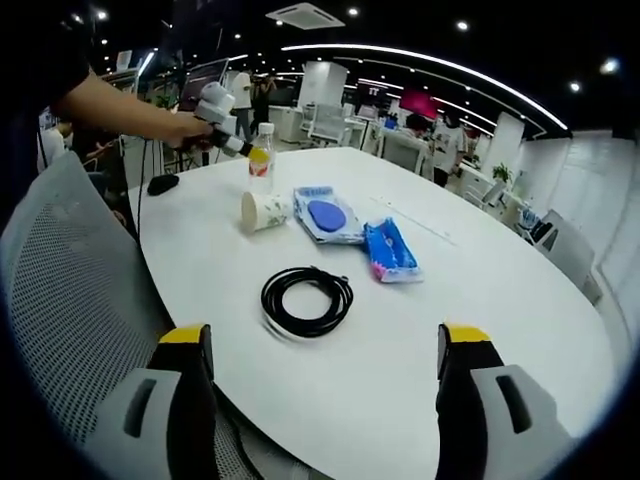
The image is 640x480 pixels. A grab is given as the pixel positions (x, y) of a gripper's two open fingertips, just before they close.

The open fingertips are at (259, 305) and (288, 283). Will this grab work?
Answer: No

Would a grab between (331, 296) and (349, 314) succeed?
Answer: No

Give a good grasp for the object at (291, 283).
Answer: [[301, 295], [307, 265]]

